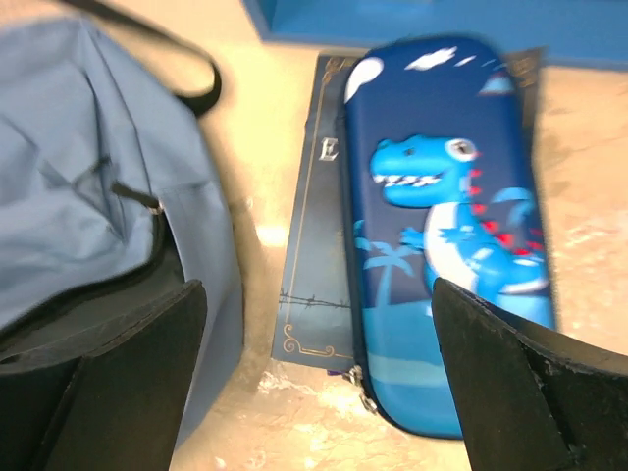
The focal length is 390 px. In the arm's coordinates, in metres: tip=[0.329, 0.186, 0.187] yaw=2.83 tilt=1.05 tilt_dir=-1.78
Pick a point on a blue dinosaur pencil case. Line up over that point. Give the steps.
Blue dinosaur pencil case: at (442, 235)
Going straight down, the gripper lands at: (345, 295)
Error right in the picture ≈ 0.054 m
Error up in the picture ≈ 0.028 m
Picture right, in the arm's axes = (cos(yaw), sin(yaw)) = (cos(2.83), sin(2.83)) = (-0.952, 0.307)
Picture up, in the arm's axes = (-sin(yaw), cos(yaw)) = (-0.307, -0.952)
Move = error right · picture right + error up · picture up = 0.054 · (-0.952, 0.307) + 0.028 · (-0.307, -0.952) = (-0.060, -0.010) m
Goal = tip + move = (0.329, 0.186) + (-0.060, -0.010) = (0.269, 0.176) m
Length of the move = √((-0.060)² + (-0.010)²) = 0.061 m
Lined up before moving (within 0.02 m)? 0.061 ≥ 0.02, so no
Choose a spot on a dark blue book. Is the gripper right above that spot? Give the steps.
Dark blue book: at (319, 255)
Going straight down, the gripper lands at: (345, 295)
Error right in the picture ≈ -0.017 m
Error up in the picture ≈ 0.025 m
Picture right, in the arm's axes = (cos(yaw), sin(yaw)) = (cos(2.83), sin(2.83)) = (-0.952, 0.307)
Picture up, in the arm's axes = (-sin(yaw), cos(yaw)) = (-0.307, -0.952)
Move = error right · picture right + error up · picture up = -0.017 · (-0.952, 0.307) + 0.025 · (-0.307, -0.952) = (0.009, -0.029) m
Goal = tip + move = (0.329, 0.186) + (0.009, -0.029) = (0.338, 0.157) m
Length of the move = √(0.009² + (-0.029)²) = 0.030 m
Lined up (within 0.02 m)? 0.030 ≥ 0.02, so no
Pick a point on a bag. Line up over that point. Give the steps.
Bag: at (88, 177)
Going straight down, the gripper lands at: (345, 295)
Error right in the picture ≈ -0.209 m
Error up in the picture ≈ 0.094 m
Picture right, in the arm's axes = (cos(yaw), sin(yaw)) = (cos(2.83), sin(2.83)) = (-0.952, 0.307)
Picture up, in the arm's axes = (-sin(yaw), cos(yaw)) = (-0.307, -0.952)
Move = error right · picture right + error up · picture up = -0.209 · (-0.952, 0.307) + 0.094 · (-0.307, -0.952) = (0.170, -0.154) m
Goal = tip + move = (0.329, 0.186) + (0.170, -0.154) = (0.499, 0.032) m
Length of the move = √(0.170² + (-0.154)²) = 0.229 m
Lined up before moving (within 0.02 m)? 0.229 ≥ 0.02, so no
